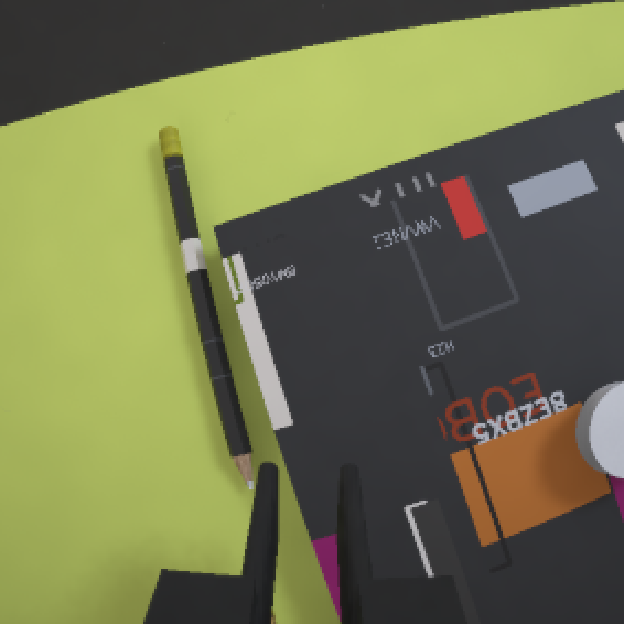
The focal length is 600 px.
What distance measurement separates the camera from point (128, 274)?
192 mm

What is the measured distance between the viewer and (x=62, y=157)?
203 millimetres

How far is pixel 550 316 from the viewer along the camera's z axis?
0.526 feet

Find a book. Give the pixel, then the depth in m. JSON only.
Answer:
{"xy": [486, 477], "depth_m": 0.156}

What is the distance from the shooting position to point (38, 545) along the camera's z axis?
181 millimetres

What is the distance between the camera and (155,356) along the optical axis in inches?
7.35

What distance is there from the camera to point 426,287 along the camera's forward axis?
166 millimetres

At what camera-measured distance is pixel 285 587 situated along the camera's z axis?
17.1 centimetres

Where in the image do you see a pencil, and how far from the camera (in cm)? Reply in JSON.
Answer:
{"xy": [206, 305], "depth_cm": 18.0}

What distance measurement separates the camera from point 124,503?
0.180 metres
